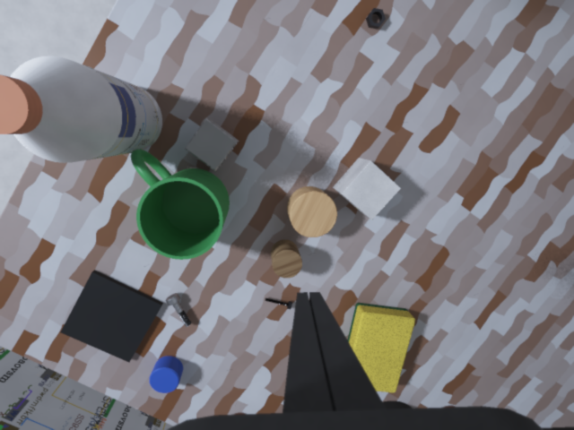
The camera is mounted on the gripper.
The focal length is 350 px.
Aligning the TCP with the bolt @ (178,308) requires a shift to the left.
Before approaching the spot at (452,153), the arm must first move 0.188 m right and 0.041 m up.
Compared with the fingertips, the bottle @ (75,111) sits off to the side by 0.135 m left.
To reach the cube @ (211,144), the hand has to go left.
